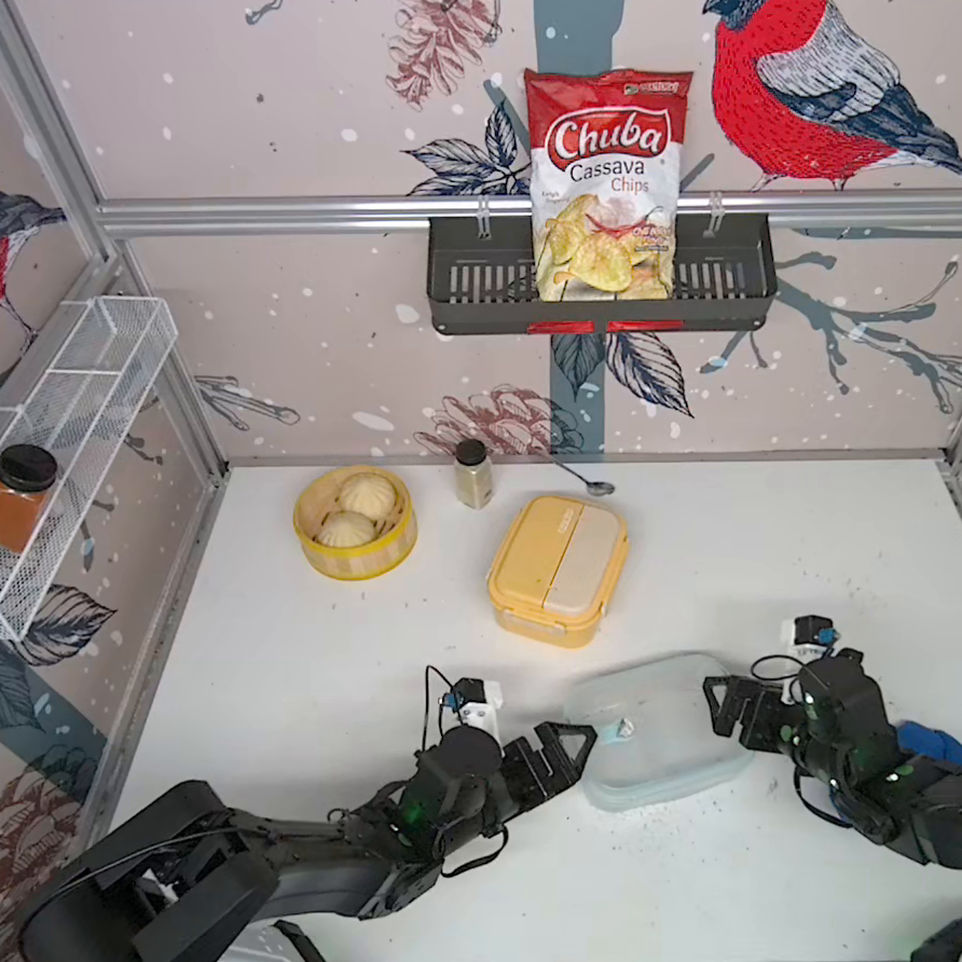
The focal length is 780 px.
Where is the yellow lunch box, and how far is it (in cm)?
(553, 575), 98.9 cm
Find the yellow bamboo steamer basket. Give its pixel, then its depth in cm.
(351, 522), 108.0 cm
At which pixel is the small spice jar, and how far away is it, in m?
(472, 466), 1.112 m
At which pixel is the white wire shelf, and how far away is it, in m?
(36, 461), 0.680 m
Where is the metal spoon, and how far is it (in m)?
(598, 486), 1.184 m
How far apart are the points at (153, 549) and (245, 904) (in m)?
0.834
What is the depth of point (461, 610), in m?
1.071
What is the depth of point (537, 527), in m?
1.043
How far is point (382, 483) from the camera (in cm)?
113.4
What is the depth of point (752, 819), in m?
0.883
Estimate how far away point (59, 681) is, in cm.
89.7
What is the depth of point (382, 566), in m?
1.089
